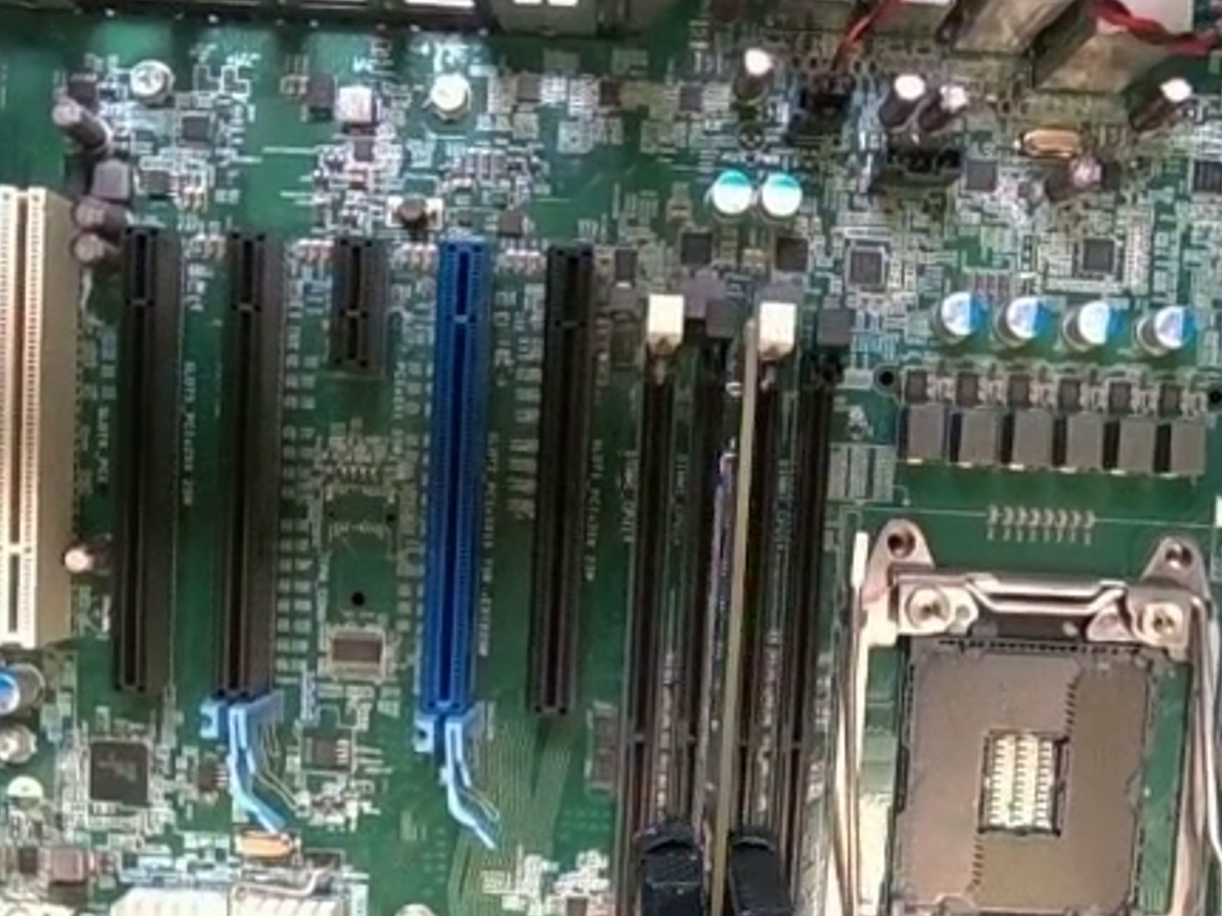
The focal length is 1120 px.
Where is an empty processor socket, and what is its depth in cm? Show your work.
Position in the image: (1016, 769)
Opposite edges: (908, 771), (1136, 794)
Apparent span = sqrt((1136 - 908)**2 + (794 - 771)**2) = 229 px
Actual span ~ 4.7 cm
Depth = focal length * actual span / apparent span = 1120 * 4.7 / 229 = 23.0 cm
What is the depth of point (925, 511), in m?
0.22
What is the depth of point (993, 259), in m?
0.22
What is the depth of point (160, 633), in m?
0.22
